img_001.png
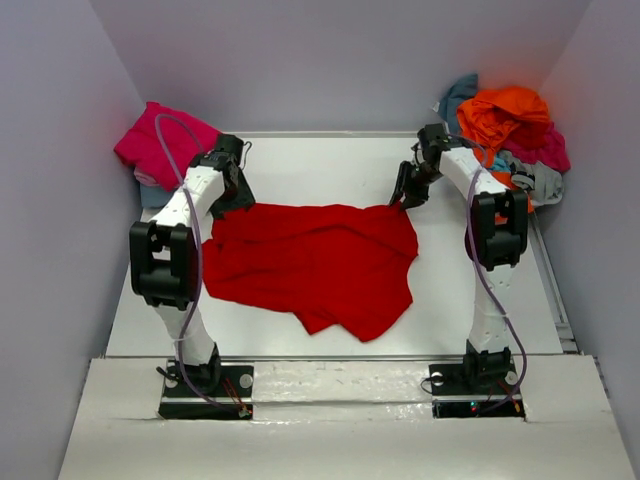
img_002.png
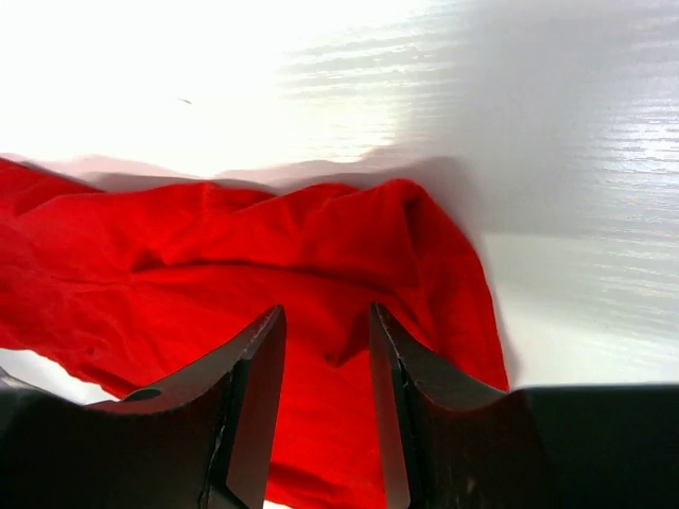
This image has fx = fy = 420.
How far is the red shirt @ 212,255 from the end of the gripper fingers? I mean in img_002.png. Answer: 8.3 cm
